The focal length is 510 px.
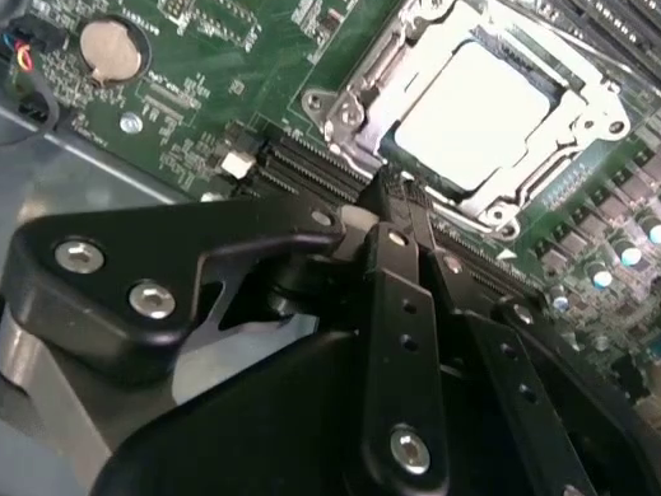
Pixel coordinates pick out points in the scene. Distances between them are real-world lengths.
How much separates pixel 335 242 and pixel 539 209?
0.12 m

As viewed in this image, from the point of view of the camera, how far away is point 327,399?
2.91 inches

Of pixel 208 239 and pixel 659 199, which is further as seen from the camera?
pixel 659 199

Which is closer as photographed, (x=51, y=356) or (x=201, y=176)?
(x=51, y=356)

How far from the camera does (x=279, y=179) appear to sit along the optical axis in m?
0.20

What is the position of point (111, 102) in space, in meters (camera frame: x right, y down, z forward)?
(-0.080, -0.053, 0.186)

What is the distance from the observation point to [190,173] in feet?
0.66

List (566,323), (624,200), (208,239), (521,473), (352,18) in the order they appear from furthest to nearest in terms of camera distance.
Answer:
(566,323) → (624,200) → (352,18) → (208,239) → (521,473)

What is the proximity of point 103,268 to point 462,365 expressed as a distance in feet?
0.21

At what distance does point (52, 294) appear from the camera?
6.7 cm

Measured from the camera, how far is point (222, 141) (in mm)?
191

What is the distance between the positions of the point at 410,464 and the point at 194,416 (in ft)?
0.09

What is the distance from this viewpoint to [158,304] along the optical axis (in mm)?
71

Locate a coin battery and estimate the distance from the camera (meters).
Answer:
[111,48], 0.169 meters

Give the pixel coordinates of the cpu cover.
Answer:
(361, 104)

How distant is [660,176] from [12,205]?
222 mm

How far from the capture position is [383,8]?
0.523 feet

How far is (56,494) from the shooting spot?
115mm

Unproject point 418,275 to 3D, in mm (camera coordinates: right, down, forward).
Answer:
(19, 6, 111)
